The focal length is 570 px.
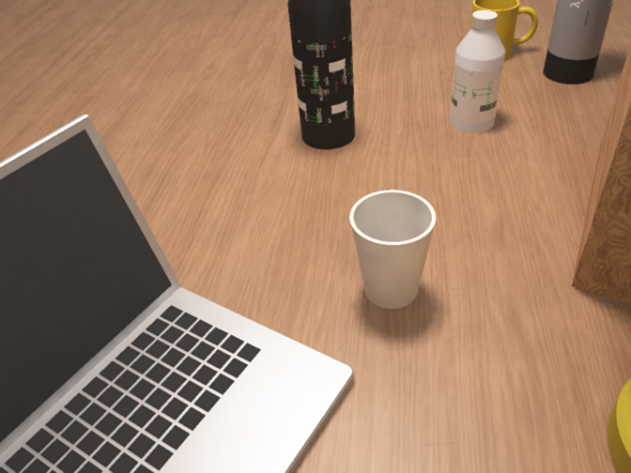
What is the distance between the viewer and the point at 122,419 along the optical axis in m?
0.476

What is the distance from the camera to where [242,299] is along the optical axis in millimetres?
583

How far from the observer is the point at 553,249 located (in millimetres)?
602

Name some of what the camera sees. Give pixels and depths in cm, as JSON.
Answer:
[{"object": "bottle", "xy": [477, 75], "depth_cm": 72.9}, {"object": "cup", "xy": [392, 261], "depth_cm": 50.3}]

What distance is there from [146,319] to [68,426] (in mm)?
118

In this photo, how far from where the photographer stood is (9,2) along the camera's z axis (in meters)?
1.335

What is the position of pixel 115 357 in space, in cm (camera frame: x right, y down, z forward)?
(-18.2, 11.0, 52.6)

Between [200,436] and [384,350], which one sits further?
[384,350]

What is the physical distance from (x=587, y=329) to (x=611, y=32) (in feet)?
2.330

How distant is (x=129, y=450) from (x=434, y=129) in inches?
22.25

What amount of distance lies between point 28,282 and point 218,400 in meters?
0.180

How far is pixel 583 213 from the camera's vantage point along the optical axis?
641 millimetres

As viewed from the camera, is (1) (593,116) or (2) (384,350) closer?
(2) (384,350)

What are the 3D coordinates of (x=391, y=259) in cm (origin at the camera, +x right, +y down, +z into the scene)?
(6.7, 2.0, 50.1)

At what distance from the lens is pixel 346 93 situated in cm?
73.5

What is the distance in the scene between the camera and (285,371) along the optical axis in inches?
19.64

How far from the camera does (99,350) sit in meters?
0.520

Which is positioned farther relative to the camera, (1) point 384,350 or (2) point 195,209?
(2) point 195,209
